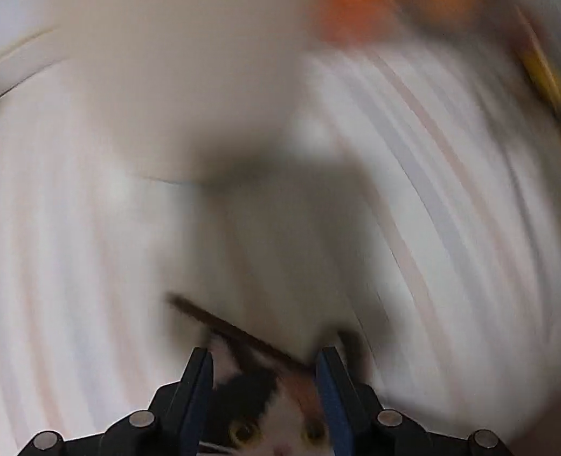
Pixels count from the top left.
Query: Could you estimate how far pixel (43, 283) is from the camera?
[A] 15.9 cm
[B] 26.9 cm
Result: A
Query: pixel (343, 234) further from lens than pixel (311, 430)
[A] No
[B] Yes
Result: B
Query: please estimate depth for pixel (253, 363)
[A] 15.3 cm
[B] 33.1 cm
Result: A
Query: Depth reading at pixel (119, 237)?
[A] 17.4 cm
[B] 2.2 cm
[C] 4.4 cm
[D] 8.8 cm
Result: A
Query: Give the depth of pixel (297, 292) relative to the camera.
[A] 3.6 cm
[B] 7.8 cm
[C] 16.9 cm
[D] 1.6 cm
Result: C
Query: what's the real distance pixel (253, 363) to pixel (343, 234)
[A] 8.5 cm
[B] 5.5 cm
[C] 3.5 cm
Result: A
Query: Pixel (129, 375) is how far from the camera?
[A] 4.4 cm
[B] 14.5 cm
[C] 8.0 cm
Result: B
